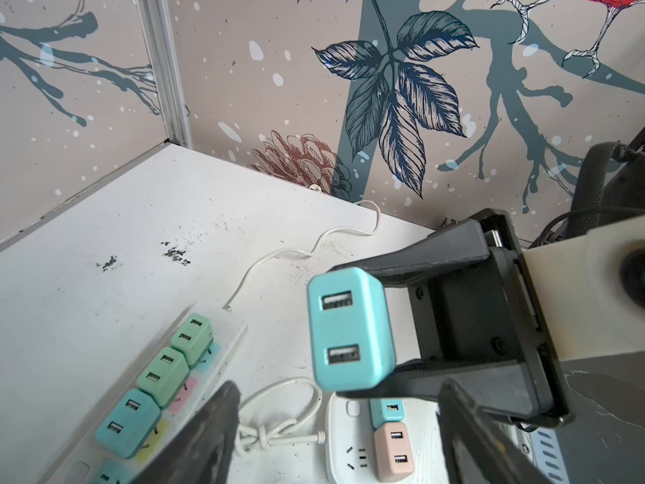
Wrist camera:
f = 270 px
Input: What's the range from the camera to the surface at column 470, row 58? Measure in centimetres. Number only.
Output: 44.4
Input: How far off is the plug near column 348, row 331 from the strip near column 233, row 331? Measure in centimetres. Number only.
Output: 30.2
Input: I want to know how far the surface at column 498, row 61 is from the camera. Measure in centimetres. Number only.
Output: 43.5
